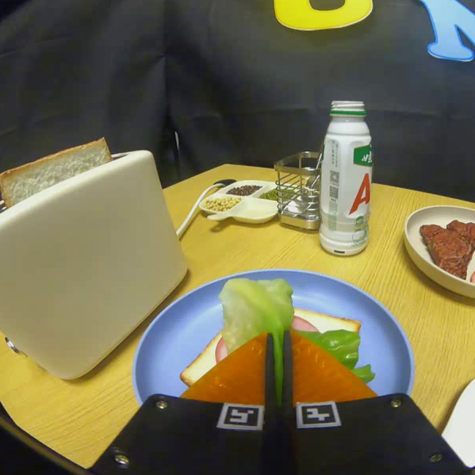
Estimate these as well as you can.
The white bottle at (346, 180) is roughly 57 mm across.
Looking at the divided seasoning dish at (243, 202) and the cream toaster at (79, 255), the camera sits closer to the cream toaster.
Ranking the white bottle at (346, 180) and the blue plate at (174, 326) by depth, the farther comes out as the white bottle.
